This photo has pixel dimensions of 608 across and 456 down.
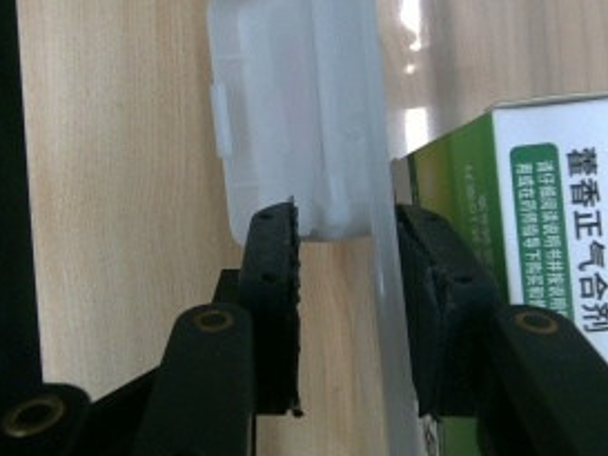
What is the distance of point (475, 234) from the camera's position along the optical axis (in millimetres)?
87

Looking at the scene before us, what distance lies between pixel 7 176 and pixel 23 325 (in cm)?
7.0

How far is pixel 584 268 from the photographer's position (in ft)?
0.291

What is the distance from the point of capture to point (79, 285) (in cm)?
18.0

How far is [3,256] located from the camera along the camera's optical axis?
22.3cm

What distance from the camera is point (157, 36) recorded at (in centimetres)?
17.8

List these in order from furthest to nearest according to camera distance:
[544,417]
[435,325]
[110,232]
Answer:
[110,232] > [435,325] > [544,417]

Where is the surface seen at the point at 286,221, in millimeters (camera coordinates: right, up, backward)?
(-3, 1, -94)

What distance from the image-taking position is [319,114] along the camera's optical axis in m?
0.075

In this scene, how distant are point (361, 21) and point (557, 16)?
146 mm

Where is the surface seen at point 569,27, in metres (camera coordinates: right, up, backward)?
(0.101, 0.077, -0.182)

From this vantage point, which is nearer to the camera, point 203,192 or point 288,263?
point 288,263

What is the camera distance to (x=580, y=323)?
89 mm

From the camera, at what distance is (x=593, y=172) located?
3.47 inches

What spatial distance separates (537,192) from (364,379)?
4.54 inches

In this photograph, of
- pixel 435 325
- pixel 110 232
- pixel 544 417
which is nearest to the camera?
pixel 544 417

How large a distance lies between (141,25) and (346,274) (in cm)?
12.1

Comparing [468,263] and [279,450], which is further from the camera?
[279,450]

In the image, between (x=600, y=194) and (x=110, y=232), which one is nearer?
(x=600, y=194)

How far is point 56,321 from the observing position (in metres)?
0.180

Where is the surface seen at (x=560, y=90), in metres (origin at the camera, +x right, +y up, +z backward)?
(0.098, 0.053, -0.183)

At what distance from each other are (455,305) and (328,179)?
0.027m
